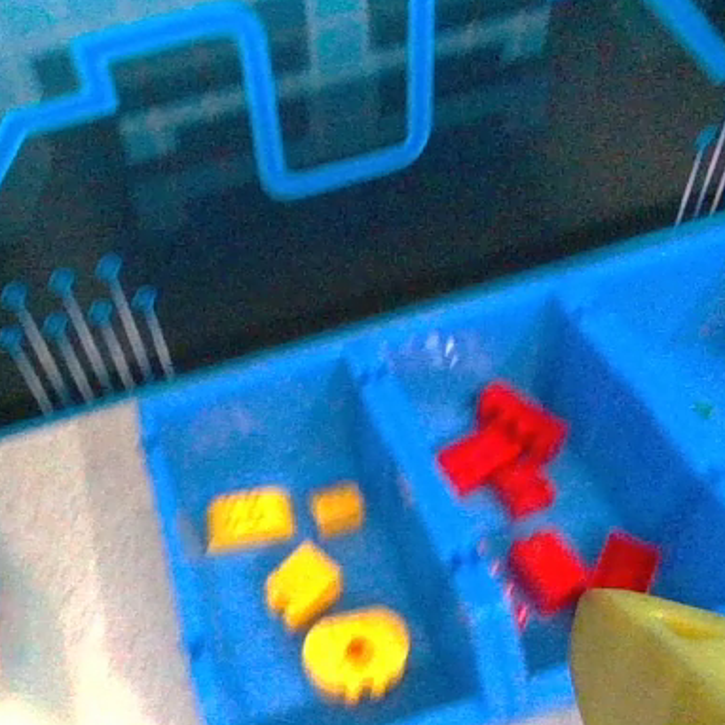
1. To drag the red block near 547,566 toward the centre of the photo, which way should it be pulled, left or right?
left
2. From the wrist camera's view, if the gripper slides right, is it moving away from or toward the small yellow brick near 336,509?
toward
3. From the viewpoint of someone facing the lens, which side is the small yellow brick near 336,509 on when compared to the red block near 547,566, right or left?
right
